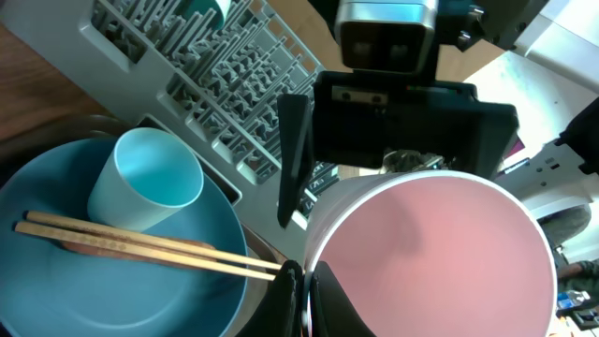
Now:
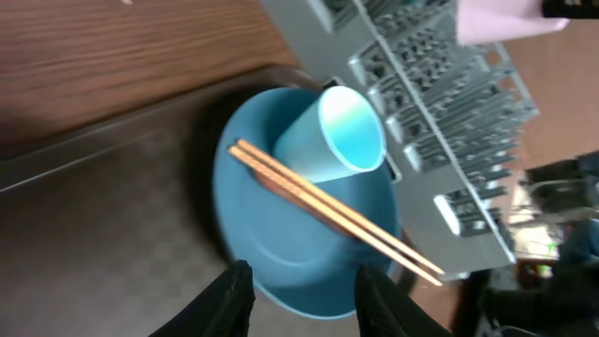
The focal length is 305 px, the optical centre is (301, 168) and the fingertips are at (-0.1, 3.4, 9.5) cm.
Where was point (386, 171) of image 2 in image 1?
[221, 195]
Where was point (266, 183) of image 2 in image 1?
[81, 249]
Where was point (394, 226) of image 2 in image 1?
[243, 245]
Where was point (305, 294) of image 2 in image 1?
out of view
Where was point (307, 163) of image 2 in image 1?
[125, 214]
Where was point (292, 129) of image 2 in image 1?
[98, 184]
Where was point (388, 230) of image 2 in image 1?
[236, 251]
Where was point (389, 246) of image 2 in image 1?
[241, 266]
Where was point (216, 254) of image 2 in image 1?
out of view
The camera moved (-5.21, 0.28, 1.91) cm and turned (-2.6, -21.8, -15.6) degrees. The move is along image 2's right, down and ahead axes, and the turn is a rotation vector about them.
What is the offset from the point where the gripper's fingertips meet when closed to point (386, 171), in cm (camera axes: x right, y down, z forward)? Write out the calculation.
Same point in image 1: (221, 195)
Lens distortion: small
Without the rotation = (221, 195) rotated by (2.6, 21.8, 15.6) degrees = (335, 174)
Disparity in x = 335 − 386 = -51 px
Pixels from centre = 335 − 301 = 34 px
Depth = (focal length × move right − pixels from centre × move ahead) / disparity = (305 × (-5.21) − 34 × 1.91) / (-51) = (-1589.05 − 64.94) / (-51) = -1653.99 / (-51) = 32.4 cm
Right of the camera = (x − centre x) × depth / focal length = (386 − 301) × 32.4 / 305 = 9.0 cm
Down from the camera = (y − centre y) × depth / focal length = (171 − 168) × 32.4 / 305 = 0.3 cm
Offset = (right, down, depth) − fingertips = (9.0, 0.3, 32.4) − (-0.1, 3.4, 9.5) = (9.1, -3.1, 22.9) cm
Would closing now pinch that exact spot? no
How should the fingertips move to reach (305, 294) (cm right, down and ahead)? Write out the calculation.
Same point in image 1: out of view, so can't triangulate
Depth ≈ 25.6 cm
Right of the camera = (x − centre x) × depth / focal length = (305 − 301) × 25.6 / 305 = 0.3 cm
Down from the camera = (y − centre y) × depth / focal length = (294 − 168) × 25.6 / 305 = 10.6 cm
Offset = (right, down, depth) − fingertips = (0.3, 10.6, 25.6) − (-0.1, 3.4, 9.5) = (0.4, 7.2, 16.1) cm
Would closing now pinch that exact spot? no
